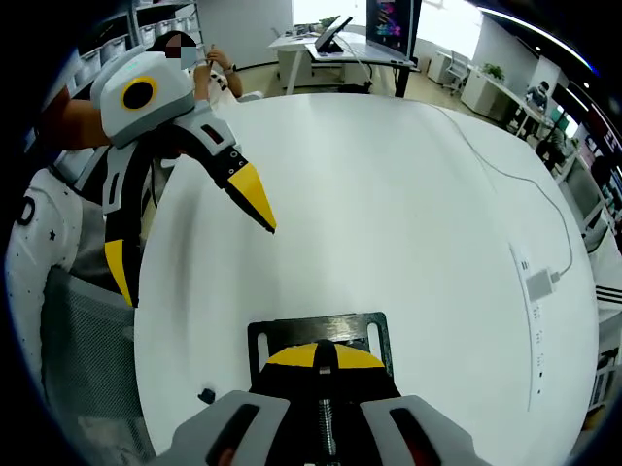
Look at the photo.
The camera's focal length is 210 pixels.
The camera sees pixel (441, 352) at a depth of 6.8 in.
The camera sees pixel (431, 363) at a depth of 6.7 in.
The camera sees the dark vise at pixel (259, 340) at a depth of 7.2 in.
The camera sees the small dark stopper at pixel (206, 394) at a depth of 5.8 in.
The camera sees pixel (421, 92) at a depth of 80.0 in.
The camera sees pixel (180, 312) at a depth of 7.5 in.
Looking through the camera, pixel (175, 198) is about 10.5 in away.
